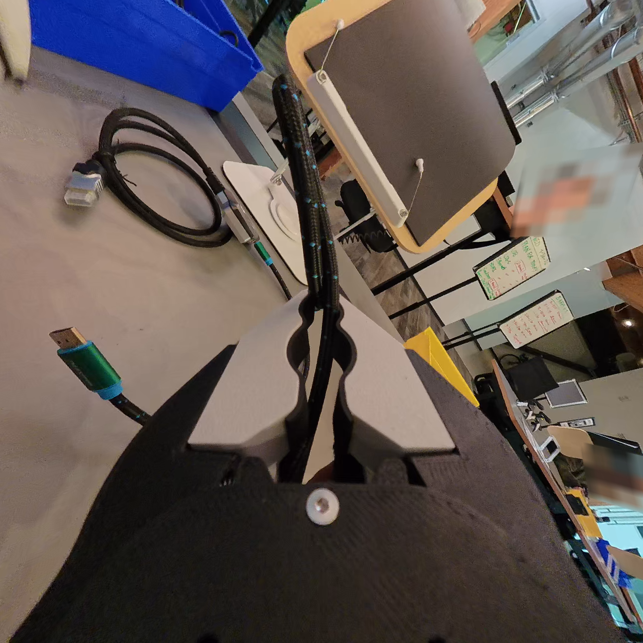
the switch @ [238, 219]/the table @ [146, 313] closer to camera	table
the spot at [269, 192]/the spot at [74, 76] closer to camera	spot at [74, 76]
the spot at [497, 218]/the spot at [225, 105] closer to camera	spot at [225, 105]
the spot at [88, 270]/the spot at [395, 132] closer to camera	spot at [88, 270]
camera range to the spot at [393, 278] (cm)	211
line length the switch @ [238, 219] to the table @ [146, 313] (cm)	13
